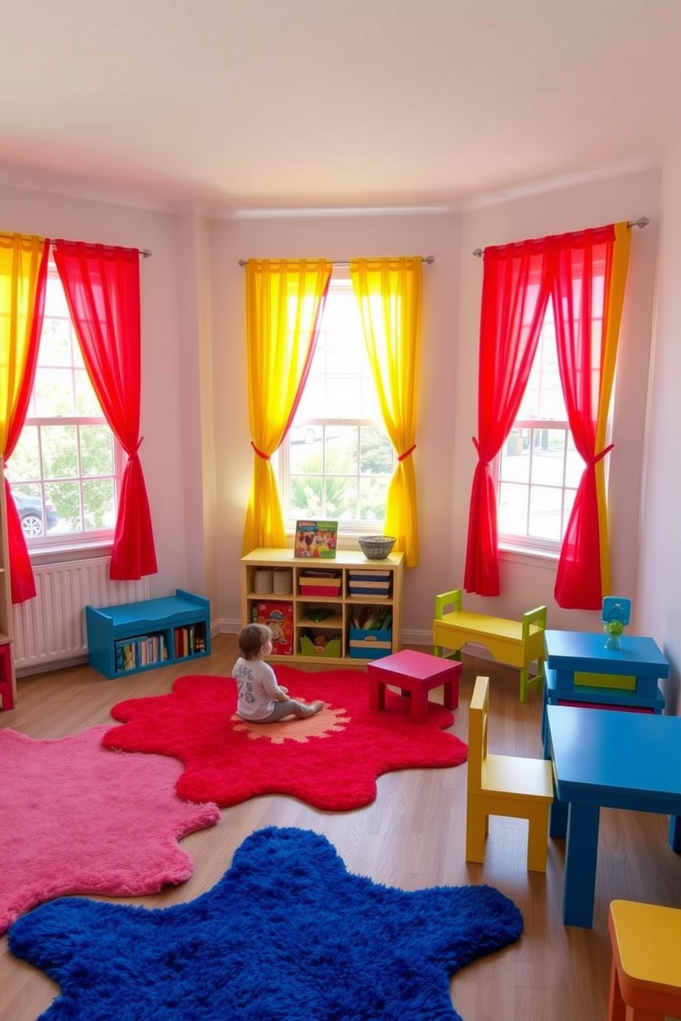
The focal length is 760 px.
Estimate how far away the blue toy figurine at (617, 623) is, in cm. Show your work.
Opposite edges: (617, 596), (612, 649)
Physical span ≈ 22.6 cm
Span in pixels = √((617 − 612)² + (649 − 596)²) = 53 px
Depth = focal length × physical span / span in pixels = 760 × 22.6 / 53 = 324.1 cm
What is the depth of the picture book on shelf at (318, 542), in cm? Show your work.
Opposite edges: (294, 540), (337, 540)
Physical span ≈ 26.2 cm
Span in pixels = 337 − 294 = 43 px
Depth = focal length × physical span / span in pixels = 760 × 26.2 / 43 = 463.1 cm
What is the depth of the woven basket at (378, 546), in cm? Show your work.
Opposite edges: (358, 540), (395, 540)
Physical span ≈ 22.5 cm
Span in pixels = 395 − 358 = 37 px
Depth = focal length × physical span / span in pixels = 760 × 22.5 / 37 = 462.2 cm
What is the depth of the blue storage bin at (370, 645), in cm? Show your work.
Opposite edges: (348, 643), (392, 643)
Physical span ≈ 26.3 cm
Span in pixels = 392 − 348 = 44 px
Depth = focal length × physical span / span in pixels = 760 × 26.3 / 44 = 454.3 cm
